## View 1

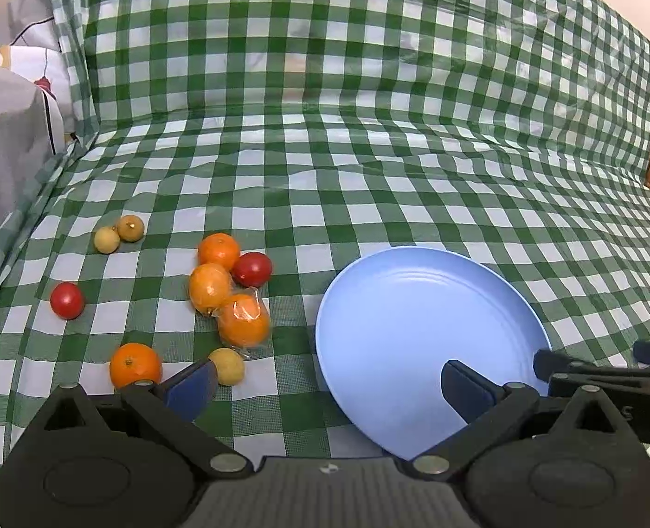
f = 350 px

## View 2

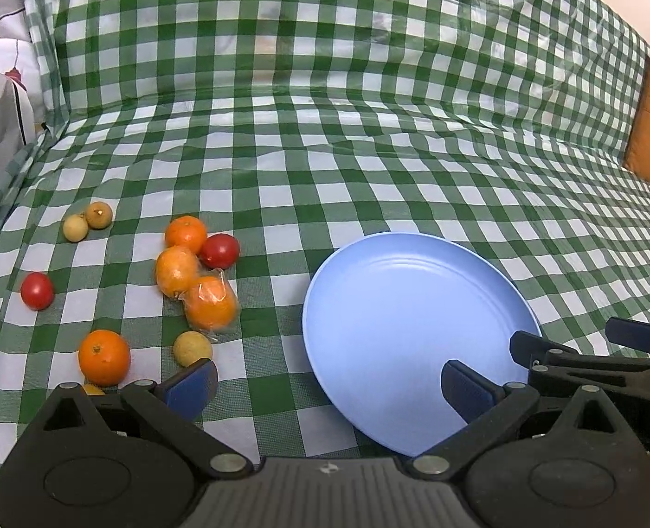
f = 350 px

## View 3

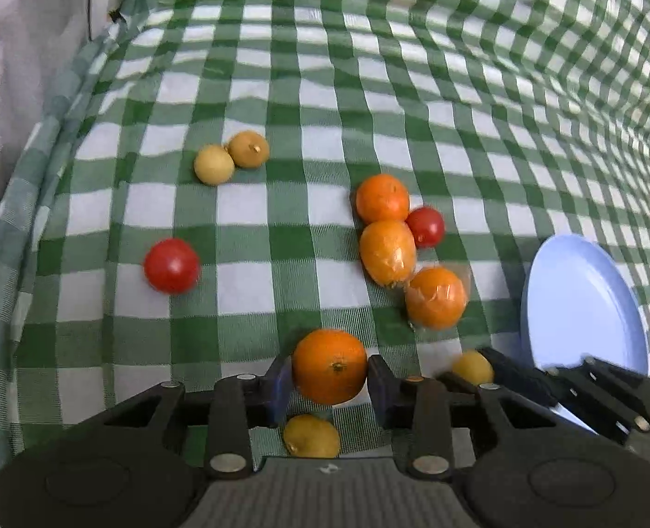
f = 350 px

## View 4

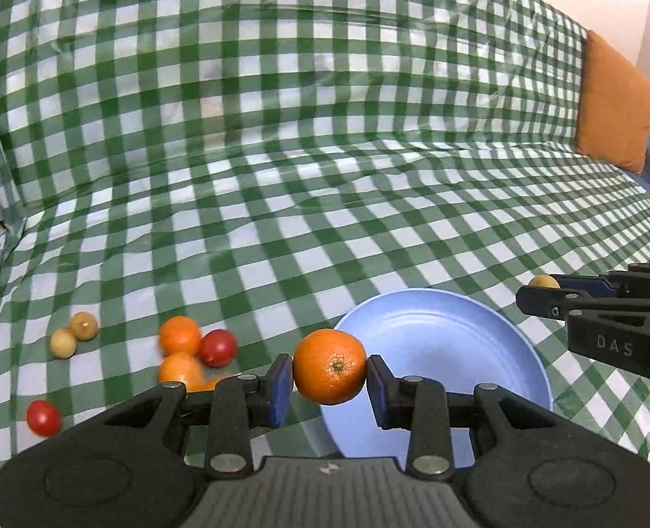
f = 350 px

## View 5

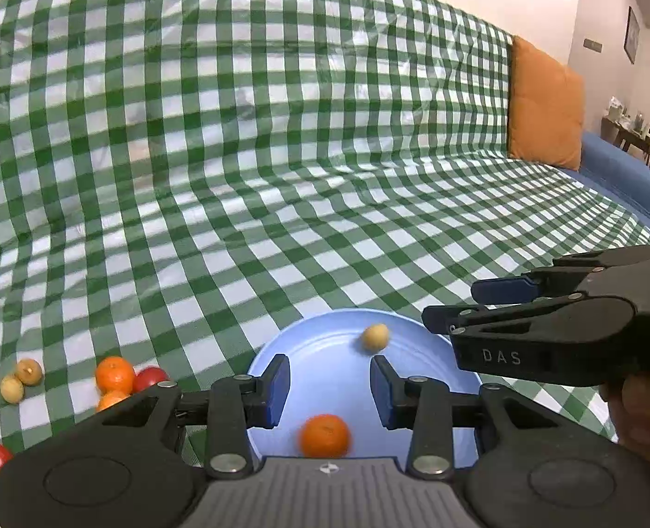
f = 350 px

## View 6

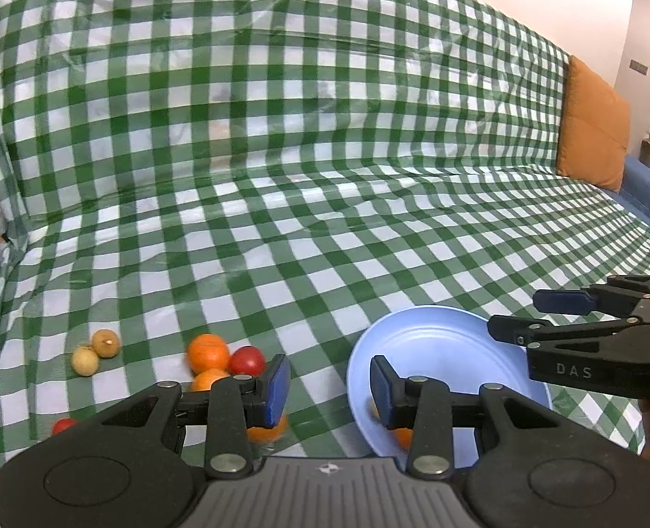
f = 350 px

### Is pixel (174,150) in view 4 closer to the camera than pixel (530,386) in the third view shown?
No

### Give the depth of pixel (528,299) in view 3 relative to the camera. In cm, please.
20.9

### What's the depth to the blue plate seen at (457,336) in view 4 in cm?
29.7

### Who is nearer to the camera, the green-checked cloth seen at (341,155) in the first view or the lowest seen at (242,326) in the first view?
lowest

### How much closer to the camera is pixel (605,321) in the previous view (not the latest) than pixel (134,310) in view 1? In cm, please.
15.0

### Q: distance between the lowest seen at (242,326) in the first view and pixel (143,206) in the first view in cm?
20.3

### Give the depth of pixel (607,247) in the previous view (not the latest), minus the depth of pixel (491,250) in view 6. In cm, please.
8.9

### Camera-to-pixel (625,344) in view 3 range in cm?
24.6

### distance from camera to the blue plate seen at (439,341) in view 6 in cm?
33.0

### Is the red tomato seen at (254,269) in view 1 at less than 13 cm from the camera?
No

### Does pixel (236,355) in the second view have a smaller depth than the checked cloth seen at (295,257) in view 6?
Yes

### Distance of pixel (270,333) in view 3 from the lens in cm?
18.8

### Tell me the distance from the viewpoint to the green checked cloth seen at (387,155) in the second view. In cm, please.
43.0

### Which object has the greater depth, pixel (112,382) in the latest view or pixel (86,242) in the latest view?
pixel (86,242) in the latest view

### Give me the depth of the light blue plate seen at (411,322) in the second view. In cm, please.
26.4

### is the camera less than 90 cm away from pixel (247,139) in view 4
Yes

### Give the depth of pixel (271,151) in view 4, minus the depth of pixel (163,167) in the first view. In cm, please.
14.0

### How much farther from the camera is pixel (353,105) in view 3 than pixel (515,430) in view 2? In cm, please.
21.3

